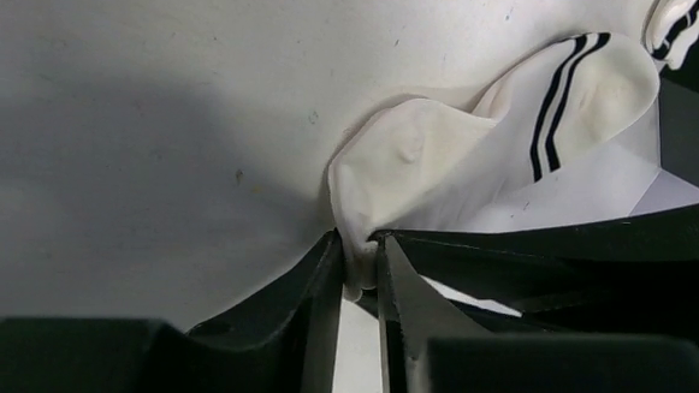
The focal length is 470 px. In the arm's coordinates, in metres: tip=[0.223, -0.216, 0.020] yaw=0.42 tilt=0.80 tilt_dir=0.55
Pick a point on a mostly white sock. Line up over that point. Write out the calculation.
Mostly white sock: pixel (426, 162)
Where the gripper would land: (359, 242)
Gap right in the picture: about 0.035 m
Gap up in the picture: about 0.010 m
Picture right, in the arm's axes = (cos(yaw), sin(yaw)) = (cos(0.42), sin(0.42)) = (0.913, 0.408)
Picture up, in the arm's axes = (-sin(yaw), cos(yaw)) = (-0.408, 0.913)
Move = gap right * picture right + gap up * picture up = 0.035 * (0.913, 0.408) + 0.010 * (-0.408, 0.913) = (0.028, 0.023) m
Target = tip + move = (0.223, -0.216) + (0.028, 0.023) = (0.251, -0.193) m
Length of the move = sqrt(0.028^2 + 0.023^2) = 0.036 m
Lined up to begin with (within 0.02 m)? 0.036 >= 0.02, so no
